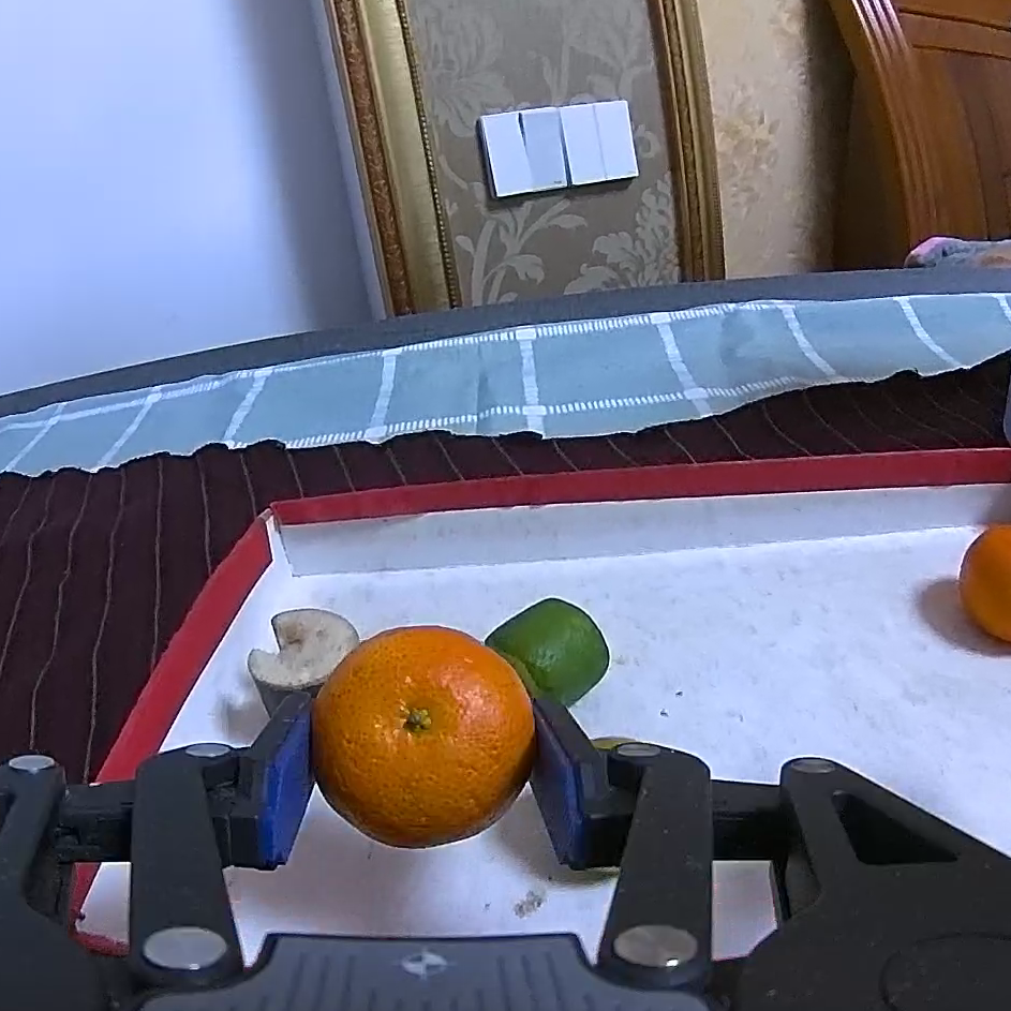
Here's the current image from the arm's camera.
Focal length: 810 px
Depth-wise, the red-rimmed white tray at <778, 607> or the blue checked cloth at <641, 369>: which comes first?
The red-rimmed white tray is nearer.

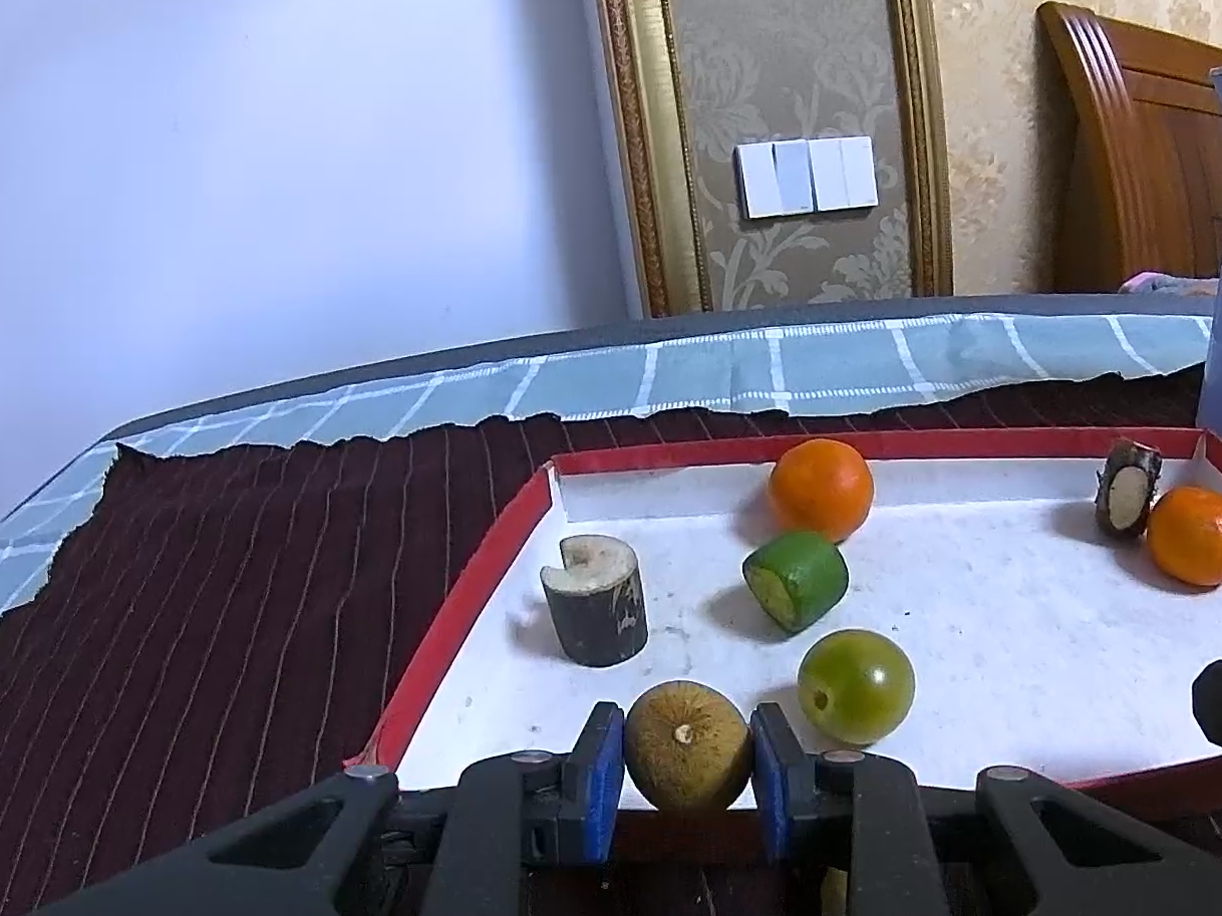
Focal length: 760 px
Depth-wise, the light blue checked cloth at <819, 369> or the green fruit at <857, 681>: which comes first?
The green fruit is nearer.

